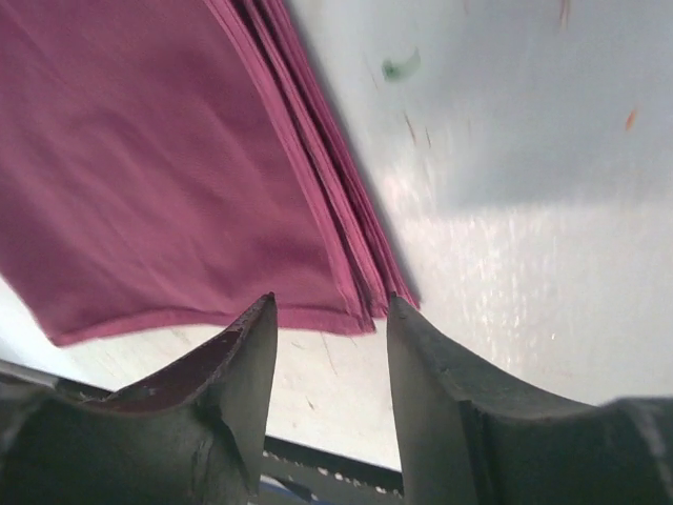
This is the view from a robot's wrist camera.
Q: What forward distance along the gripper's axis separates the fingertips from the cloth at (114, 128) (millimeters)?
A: Approximately 79 millimeters.
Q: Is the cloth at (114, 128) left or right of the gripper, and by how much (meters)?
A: 0.091 meters left.
